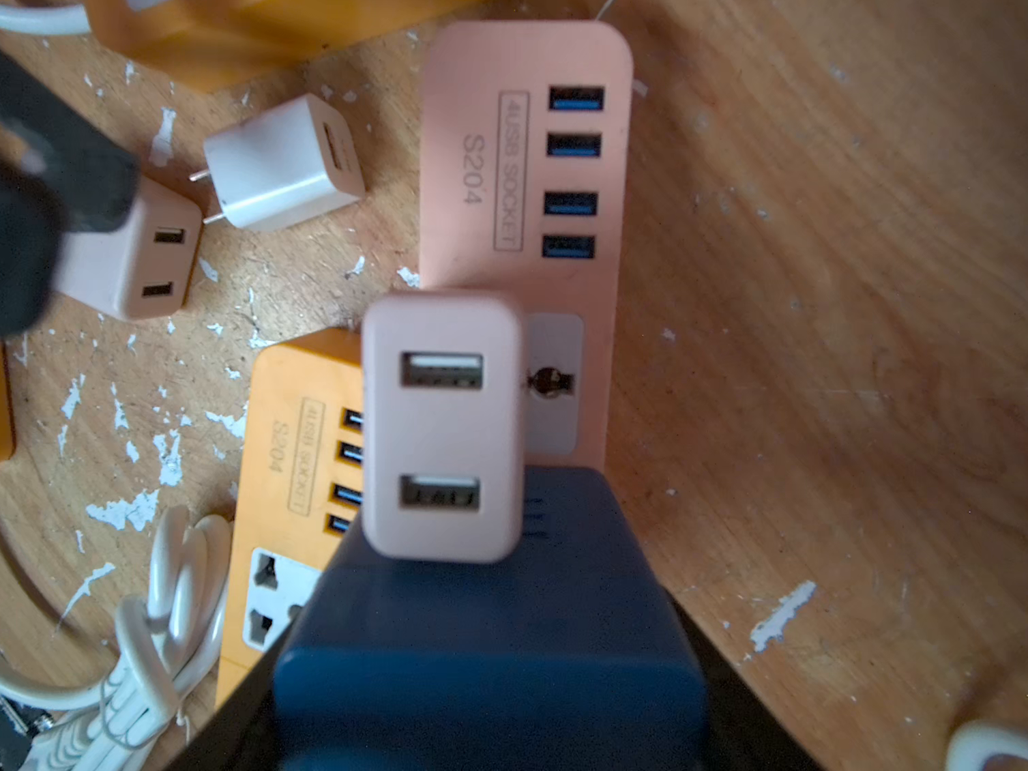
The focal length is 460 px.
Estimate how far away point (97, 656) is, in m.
0.206
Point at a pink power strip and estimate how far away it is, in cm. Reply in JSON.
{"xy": [520, 164], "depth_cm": 10.5}
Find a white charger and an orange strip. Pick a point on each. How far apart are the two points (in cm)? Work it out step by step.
White charger: at (282, 164), depth ~ 12.8 cm
Orange strip: at (299, 463), depth ~ 13.0 cm
Offset across the image ~ 7.8 cm
Depth offset = 13.0 - 12.8 = 0.2 cm
Distance = sqrt(offset across the image**2 + depth offset**2) = sqrt(7.8**2 + 0.2**2) = 7.8 cm
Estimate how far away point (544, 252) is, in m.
0.106
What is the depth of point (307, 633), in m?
0.060
